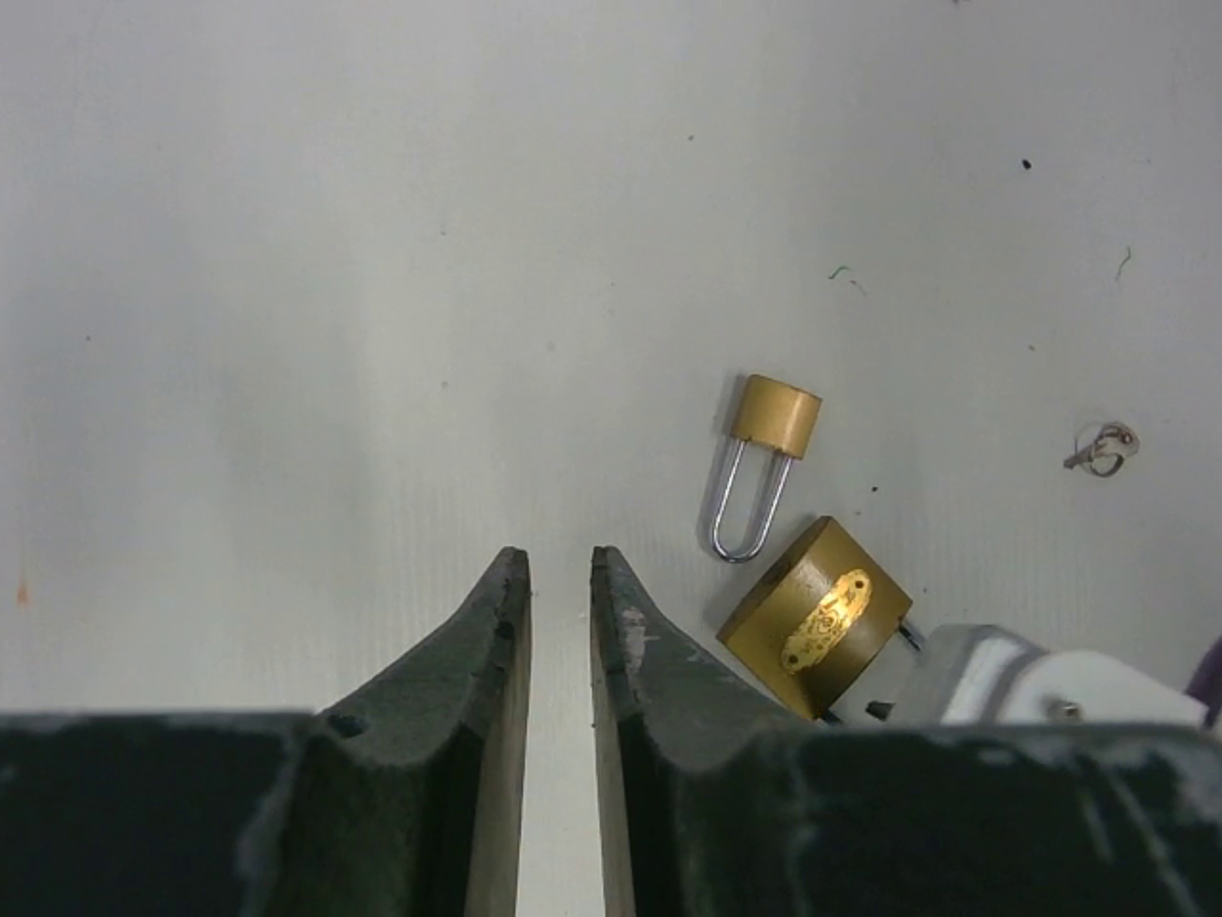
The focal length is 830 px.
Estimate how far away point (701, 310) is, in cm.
33.1
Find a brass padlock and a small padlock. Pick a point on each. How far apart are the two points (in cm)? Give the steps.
Brass padlock: pixel (812, 621), depth ≈ 31.8 cm
Small padlock: pixel (774, 421), depth ≈ 32.0 cm
Offset across the image ≈ 7.9 cm
Depth offset = 32.0 − 31.8 = 0.2 cm
Total distance = √(offset across the image² + depth offset²) = √(7.9² + 0.2²) = 7.9 cm
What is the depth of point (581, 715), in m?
0.320
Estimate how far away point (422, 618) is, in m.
0.310
